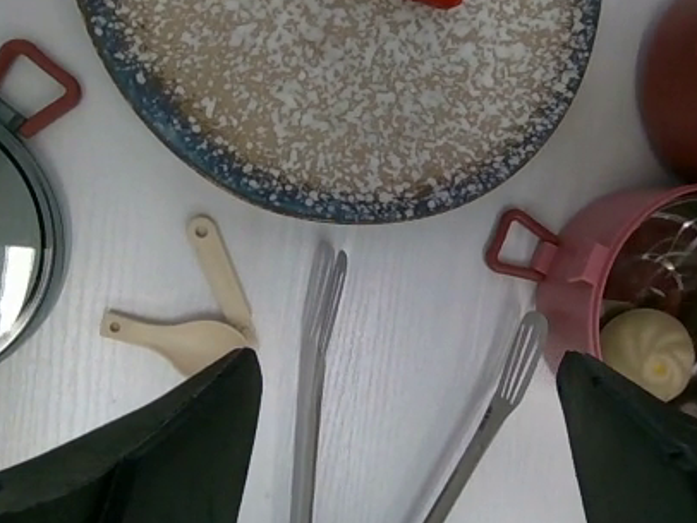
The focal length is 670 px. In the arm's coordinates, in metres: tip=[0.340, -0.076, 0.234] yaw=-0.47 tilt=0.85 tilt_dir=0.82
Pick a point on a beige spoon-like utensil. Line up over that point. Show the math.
Beige spoon-like utensil: pixel (193, 345)
Going straight down, the gripper lands at: (292, 294)
Offset right in the picture ≈ -0.051 m
Offset up in the picture ≈ -0.025 m
Picture right, in the arm's axes = (cos(yaw), sin(yaw)) = (cos(-0.47), sin(-0.47)) = (0.892, -0.453)
Picture up, in the arm's axes = (-sin(yaw), cos(yaw)) = (0.453, 0.892)
Move = offset right × picture right + offset up × picture up = -0.051 × (0.892, -0.453) + (-0.025) × (0.453, 0.892) = (-0.057, 0.001) m
New position = tip + move = (0.340, -0.076) + (-0.057, 0.001) = (0.283, -0.075) m
Distance to move = √((-0.057)² + 0.001²) = 0.057 m
Already lined up (within 0.02 m)? 0.057 ≥ 0.02, so no
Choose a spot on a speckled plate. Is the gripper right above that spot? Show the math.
Speckled plate: pixel (330, 100)
Going straight down, the gripper lands at: (292, 294)
Offset right in the picture ≈ 0.018 m
Offset up in the picture ≈ 0.102 m
Picture right, in the arm's axes = (cos(yaw), sin(yaw)) = (cos(-0.47), sin(-0.47)) = (0.892, -0.453)
Picture up, in the arm's axes = (-sin(yaw), cos(yaw)) = (0.453, 0.892)
Move = offset right × picture right + offset up × picture up = 0.018 × (0.892, -0.453) + 0.102 × (0.453, 0.892) = (0.062, 0.083) m
New position = tip + move = (0.340, -0.076) + (0.062, 0.083) = (0.402, 0.007) m
Distance to move = √(0.062² + 0.083²) = 0.104 m
Lined up (within 0.02 m)? 0.104 ≥ 0.02, so no
